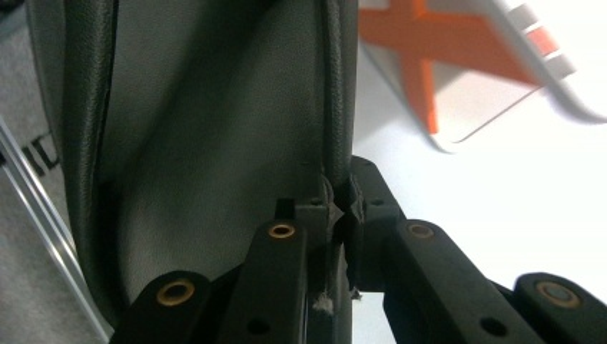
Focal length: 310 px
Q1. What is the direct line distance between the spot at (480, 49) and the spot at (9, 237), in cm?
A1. About 131.7 cm, straight-line.

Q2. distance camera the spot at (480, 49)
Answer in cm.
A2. Maybe 16.7 cm.

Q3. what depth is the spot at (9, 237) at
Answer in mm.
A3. I'd say 963 mm.

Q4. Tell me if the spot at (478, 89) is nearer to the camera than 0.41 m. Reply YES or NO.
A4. YES.

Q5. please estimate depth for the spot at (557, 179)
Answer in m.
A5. Maybe 0.290 m.

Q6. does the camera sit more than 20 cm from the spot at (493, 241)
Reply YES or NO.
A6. YES.

